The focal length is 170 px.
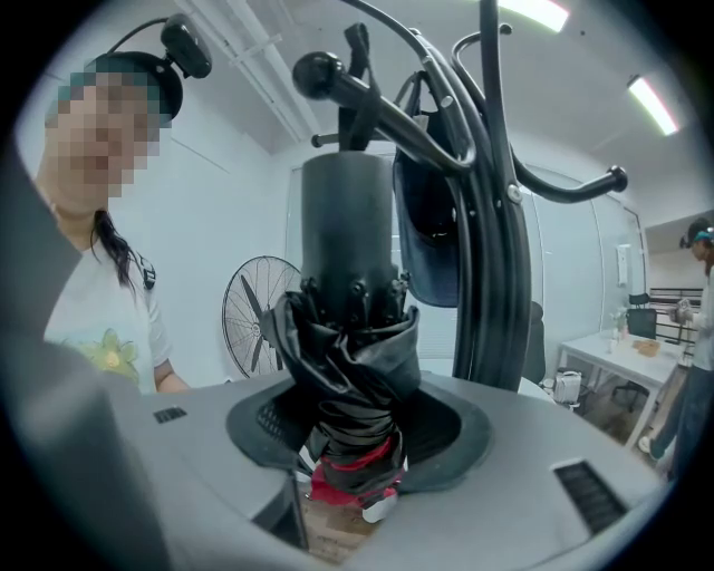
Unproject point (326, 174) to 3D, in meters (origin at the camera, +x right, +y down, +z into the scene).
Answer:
(-0.014, -0.047, 0.064)

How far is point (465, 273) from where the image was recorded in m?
0.109

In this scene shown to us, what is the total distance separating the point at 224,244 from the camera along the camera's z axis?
1.020 meters

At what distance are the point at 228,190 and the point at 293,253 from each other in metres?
0.749

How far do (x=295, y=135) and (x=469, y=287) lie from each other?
78.49 inches

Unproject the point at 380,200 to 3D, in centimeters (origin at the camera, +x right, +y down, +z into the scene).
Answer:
(1.0, -3.8, 7.3)

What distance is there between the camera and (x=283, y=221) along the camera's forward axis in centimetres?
137.4

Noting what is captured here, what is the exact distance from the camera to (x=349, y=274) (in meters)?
0.075

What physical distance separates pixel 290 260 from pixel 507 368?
1478 mm

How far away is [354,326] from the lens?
0.250 feet

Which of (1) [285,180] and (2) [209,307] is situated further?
(1) [285,180]

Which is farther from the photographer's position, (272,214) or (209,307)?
(272,214)

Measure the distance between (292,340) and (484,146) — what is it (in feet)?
0.548

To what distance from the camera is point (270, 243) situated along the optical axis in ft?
4.528

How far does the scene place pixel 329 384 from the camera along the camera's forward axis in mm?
68

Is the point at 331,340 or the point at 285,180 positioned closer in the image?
the point at 331,340

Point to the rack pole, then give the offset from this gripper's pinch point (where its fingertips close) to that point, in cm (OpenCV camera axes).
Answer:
[491,222], offset (9.5, -9.3, -1.6)

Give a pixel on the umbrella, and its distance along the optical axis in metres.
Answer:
(350, 335), 0.071 metres

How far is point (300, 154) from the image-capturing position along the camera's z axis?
1365mm
